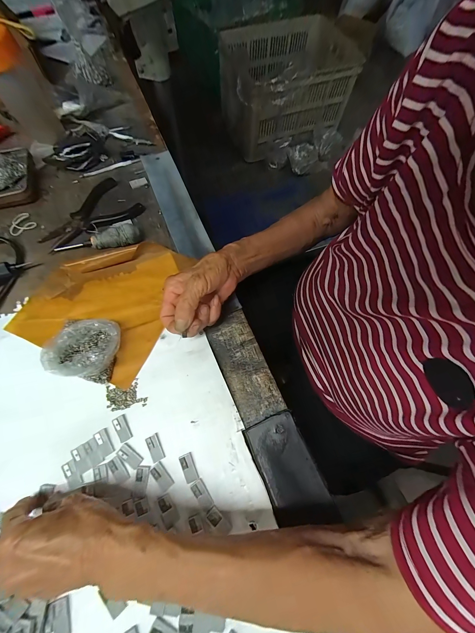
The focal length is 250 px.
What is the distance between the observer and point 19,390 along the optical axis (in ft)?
0.986

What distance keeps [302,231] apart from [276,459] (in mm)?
298

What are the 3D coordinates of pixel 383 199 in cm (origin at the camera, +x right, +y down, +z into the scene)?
(12.9, -10.3, 21.9)

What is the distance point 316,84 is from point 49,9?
1015 mm

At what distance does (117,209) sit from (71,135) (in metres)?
0.231

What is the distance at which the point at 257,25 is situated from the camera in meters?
1.272

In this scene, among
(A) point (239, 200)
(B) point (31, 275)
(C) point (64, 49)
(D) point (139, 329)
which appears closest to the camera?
(D) point (139, 329)

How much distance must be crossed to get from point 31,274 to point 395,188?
466 mm

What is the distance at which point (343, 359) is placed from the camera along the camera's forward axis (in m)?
0.288

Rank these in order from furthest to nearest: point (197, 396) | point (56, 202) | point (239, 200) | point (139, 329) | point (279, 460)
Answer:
point (239, 200) → point (56, 202) → point (139, 329) → point (197, 396) → point (279, 460)

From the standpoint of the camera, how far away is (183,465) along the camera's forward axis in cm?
26.8

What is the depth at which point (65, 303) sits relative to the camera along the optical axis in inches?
13.50

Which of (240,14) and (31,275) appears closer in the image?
(31,275)

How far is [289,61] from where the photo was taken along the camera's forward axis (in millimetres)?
1385

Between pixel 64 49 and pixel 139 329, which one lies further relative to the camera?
pixel 64 49

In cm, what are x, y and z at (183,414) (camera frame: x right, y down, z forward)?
(-6.2, 11.3, 28.7)

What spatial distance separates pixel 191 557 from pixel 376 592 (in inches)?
4.88

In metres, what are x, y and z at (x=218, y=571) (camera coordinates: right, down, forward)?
(-0.014, 0.181, 0.176)

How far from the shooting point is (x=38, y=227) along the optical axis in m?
0.401

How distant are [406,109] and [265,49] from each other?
1.694 metres

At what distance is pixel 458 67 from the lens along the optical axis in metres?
0.162

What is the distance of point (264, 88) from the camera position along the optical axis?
1.038m

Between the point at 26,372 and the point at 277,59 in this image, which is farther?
the point at 277,59
